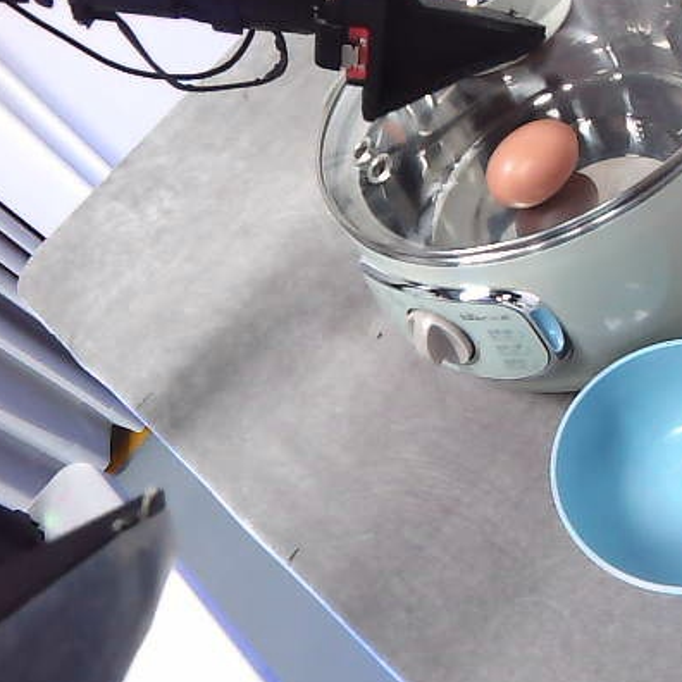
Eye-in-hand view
Where's the lid relative to you, gripper frame, all three ways (millimeters)? No need to be exact. Digits only. Positive means right and up and forward.
120, 79, 351
Specify the displacement of the fingertips to the brown egg at (533, 161), resolved along the gripper's left-right, up-down and forward-back axes. I need it in millimeters. No need to be exact. Digits only. Use signs: + is right and up and forward.
50, 19, 333
